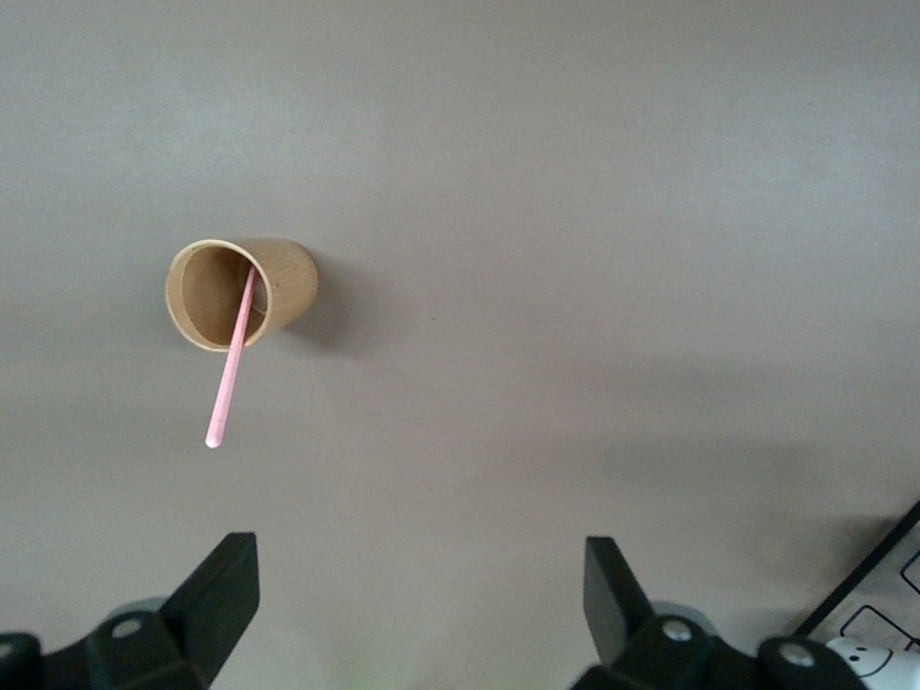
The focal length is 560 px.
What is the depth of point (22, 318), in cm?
53.5
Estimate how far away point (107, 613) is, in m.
0.60
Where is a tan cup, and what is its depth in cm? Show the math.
Location: (206, 281)
Endpoints: (166, 297), (315, 292)
Span in the image = √((315 - 166)² + (297 - 292)²) = 149 px
True span ≈ 12.6 cm
Distance from the camera = focal length · true span / span in the image = 560 · 12.6 / 149 = 47.4 cm
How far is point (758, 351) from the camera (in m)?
0.54
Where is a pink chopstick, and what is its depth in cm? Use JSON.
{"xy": [222, 406], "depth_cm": 36.4}
